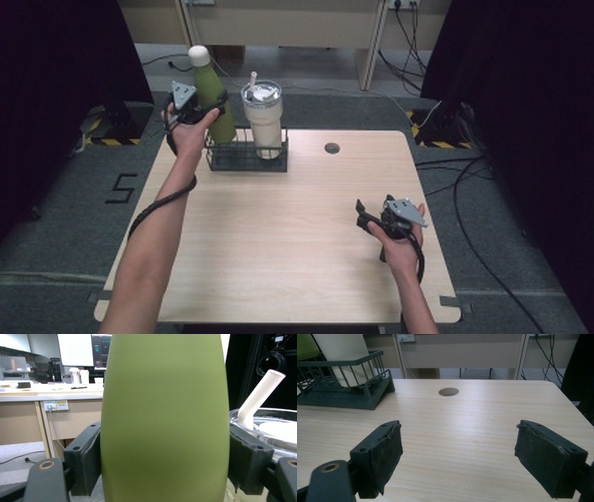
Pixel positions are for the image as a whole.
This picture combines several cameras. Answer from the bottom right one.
Comparing the spot at pixel (x=511, y=427) with the spot at pixel (x=586, y=377), the nearer to the camera is the spot at pixel (x=511, y=427).
A string stretched from the spot at pixel (x=477, y=489) to the spot at pixel (x=325, y=346) would measure 350 mm.
In the comparison between the spot at pixel (x=549, y=385) and the spot at pixel (x=477, y=489), the closer to the camera is the spot at pixel (x=477, y=489).
The camera is separated from the spot at pixel (x=466, y=472) by 185 mm.
